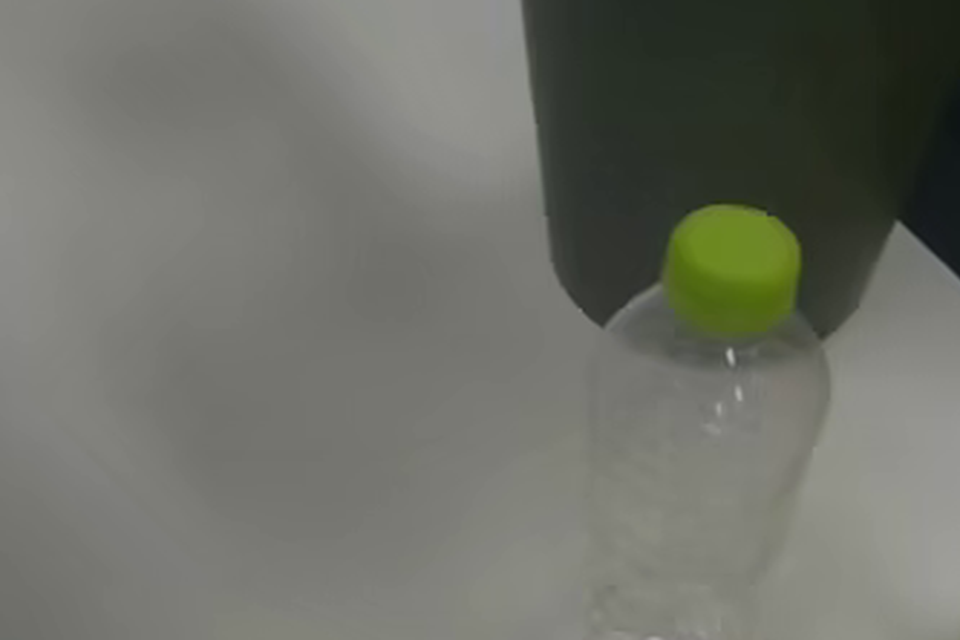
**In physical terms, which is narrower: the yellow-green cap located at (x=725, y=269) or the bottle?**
yellow-green cap

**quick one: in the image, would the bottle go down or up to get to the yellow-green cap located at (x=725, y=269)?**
up

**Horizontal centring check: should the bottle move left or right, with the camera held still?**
left

